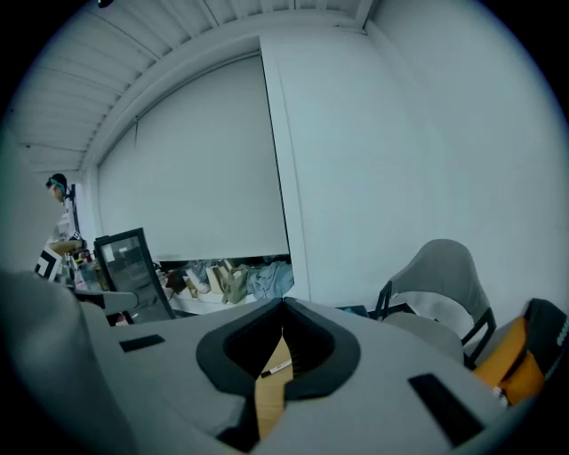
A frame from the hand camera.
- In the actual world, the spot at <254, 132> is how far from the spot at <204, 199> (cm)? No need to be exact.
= 67
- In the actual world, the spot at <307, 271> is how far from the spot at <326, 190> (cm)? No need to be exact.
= 53
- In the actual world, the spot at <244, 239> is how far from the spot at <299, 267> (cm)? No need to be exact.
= 49
